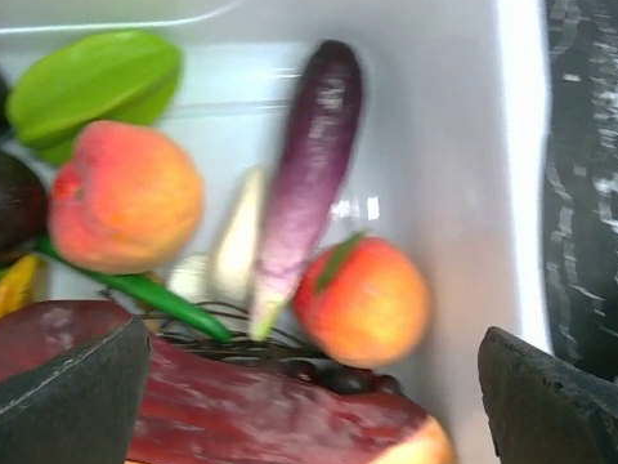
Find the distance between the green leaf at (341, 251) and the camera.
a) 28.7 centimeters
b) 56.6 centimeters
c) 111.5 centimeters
a

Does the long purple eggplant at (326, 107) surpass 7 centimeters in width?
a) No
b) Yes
a

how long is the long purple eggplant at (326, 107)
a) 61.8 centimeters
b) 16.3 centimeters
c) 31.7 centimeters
b

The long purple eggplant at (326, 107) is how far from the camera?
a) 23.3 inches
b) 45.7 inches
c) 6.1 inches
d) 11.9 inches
d

